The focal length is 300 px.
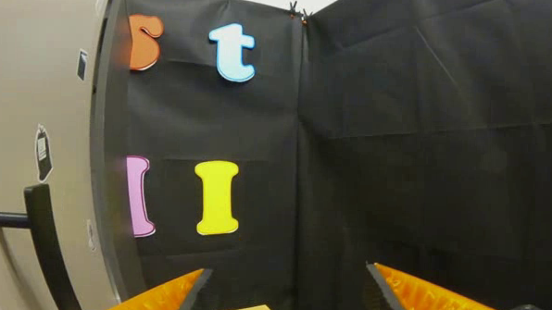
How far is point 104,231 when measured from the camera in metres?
0.35

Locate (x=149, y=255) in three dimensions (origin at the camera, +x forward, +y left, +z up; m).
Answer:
(0.850, 0.409, -0.376)

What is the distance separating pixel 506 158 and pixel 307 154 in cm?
66.9

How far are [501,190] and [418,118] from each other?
279 millimetres

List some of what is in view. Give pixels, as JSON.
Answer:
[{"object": "door", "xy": [15, 148]}]

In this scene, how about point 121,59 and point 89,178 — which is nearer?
point 89,178

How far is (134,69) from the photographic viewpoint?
803mm

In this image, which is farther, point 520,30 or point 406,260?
point 406,260

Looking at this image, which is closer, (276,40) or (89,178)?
(89,178)

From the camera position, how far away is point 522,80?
0.41 m

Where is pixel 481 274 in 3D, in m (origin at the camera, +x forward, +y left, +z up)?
(0.479, -0.437, -0.304)

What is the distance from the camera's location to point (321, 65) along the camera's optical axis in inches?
37.82

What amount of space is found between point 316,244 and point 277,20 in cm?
96.2

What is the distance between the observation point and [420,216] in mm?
634

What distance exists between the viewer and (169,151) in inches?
34.43

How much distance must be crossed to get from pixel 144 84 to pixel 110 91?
46.9 cm

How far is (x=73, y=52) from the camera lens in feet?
0.81

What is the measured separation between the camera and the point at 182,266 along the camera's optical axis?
90.0 cm
